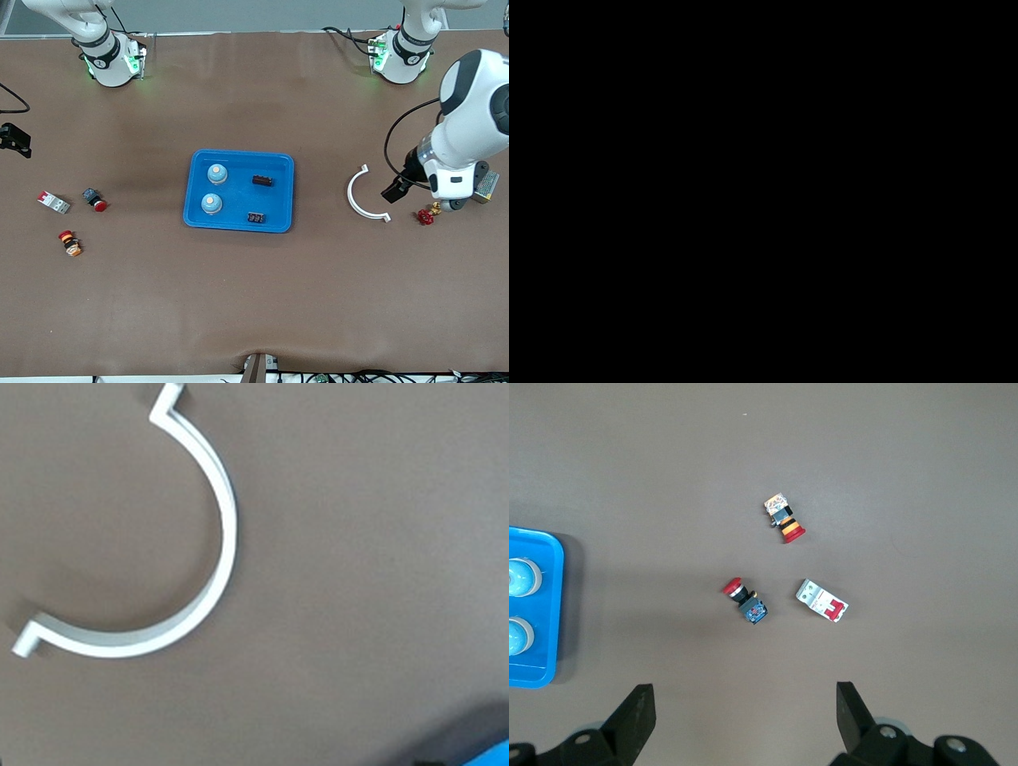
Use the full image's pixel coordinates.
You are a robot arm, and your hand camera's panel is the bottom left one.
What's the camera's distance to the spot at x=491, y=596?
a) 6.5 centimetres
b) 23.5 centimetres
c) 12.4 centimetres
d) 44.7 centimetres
d

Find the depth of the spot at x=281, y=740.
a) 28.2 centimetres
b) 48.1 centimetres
b

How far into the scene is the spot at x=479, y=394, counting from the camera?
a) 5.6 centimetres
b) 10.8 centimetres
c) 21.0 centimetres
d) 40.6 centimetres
d

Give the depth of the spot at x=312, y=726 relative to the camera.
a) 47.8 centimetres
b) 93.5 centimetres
a

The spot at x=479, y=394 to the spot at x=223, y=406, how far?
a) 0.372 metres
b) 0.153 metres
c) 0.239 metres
b

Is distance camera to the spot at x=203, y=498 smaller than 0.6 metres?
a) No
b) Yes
b

